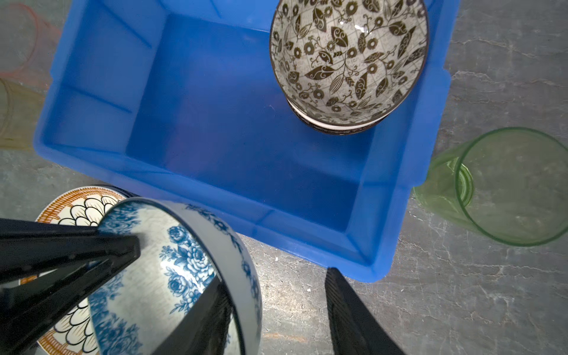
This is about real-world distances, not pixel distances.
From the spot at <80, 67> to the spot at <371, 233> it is 0.344 meters.
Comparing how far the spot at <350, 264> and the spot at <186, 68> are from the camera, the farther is the spot at <186, 68>.
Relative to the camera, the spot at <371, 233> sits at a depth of 0.173 meters.
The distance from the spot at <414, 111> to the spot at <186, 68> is 0.294 meters.
